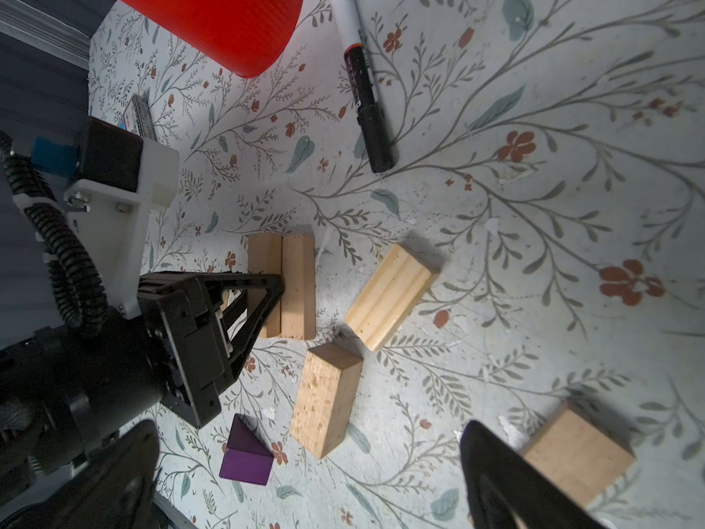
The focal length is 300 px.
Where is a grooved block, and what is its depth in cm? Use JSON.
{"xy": [333, 367], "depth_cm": 19.1}
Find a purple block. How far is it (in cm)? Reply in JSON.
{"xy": [249, 458], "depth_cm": 25.6}
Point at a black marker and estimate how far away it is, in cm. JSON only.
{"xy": [372, 122], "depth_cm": 19.4}
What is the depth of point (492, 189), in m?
0.163
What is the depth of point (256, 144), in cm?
28.4
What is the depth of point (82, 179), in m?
0.143
